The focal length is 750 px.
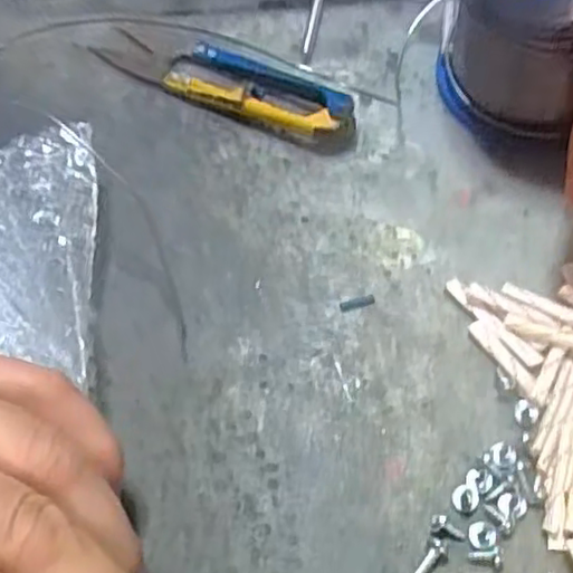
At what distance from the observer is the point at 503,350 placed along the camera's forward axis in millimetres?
206

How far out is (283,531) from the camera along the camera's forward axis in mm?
186

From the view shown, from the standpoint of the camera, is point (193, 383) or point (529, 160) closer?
point (193, 383)

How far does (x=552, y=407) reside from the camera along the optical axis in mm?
191

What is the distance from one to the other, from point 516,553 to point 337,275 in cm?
9.4

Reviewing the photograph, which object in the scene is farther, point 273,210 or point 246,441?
point 273,210

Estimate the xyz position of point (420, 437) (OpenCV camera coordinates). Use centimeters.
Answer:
(3.6, 4.1, 19.7)

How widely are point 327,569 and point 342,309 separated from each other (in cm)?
7.4

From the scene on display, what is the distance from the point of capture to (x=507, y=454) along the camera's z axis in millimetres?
188

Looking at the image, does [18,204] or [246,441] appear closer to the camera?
[246,441]

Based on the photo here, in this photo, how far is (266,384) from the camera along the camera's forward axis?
0.683ft

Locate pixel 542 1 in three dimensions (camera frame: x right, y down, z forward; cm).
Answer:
(7.1, -7.8, 20.9)

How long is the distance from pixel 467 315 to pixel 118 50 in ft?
0.521

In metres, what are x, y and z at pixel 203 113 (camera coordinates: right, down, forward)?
(-0.027, -0.058, 0.263)

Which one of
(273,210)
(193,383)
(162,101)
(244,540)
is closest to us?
(244,540)

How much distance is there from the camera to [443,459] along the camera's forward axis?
7.55 inches

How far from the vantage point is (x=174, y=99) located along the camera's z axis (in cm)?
26.8

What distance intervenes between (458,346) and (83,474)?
0.354ft

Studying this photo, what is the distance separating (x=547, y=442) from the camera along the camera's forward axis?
0.608 ft

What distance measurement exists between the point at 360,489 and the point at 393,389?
1.18 inches

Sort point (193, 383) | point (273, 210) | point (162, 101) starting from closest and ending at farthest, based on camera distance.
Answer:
point (193, 383), point (273, 210), point (162, 101)

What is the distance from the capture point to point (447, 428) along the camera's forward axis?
197 millimetres
